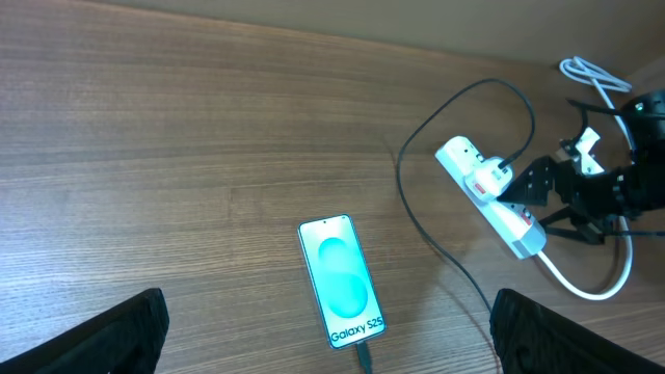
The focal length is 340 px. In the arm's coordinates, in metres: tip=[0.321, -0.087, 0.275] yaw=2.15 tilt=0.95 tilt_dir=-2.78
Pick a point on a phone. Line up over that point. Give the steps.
Phone: at (354, 321)
Where the gripper would land: (248, 341)
Gap right in the picture ≈ 0.116 m
Gap up in the picture ≈ 0.022 m
Picture right, in the arm's axes = (cos(yaw), sin(yaw)) = (cos(2.15), sin(2.15)) = (-0.547, 0.837)
Picture up, in the arm's axes = (-sin(yaw), cos(yaw)) = (-0.837, -0.547)
Move = gap right · picture right + gap up · picture up = 0.116 · (-0.547, 0.837) + 0.022 · (-0.837, -0.547) = (-0.082, 0.085) m
New position = tip + move = (0.321, -0.087) + (-0.082, 0.085) = (0.239, -0.002) m
Length of the move = √((-0.082)² + 0.085²) = 0.118 m
Lined up already (within 0.02 m)? 0.118 ≥ 0.02, so no
